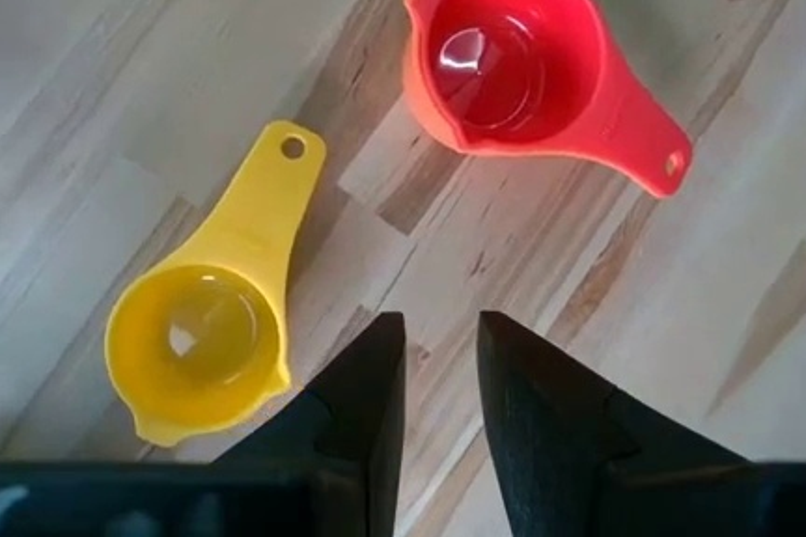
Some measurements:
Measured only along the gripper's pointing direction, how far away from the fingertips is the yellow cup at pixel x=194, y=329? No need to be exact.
6 in

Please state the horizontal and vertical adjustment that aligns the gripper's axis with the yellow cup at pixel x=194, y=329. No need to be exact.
left by 4 in, down by 3 in

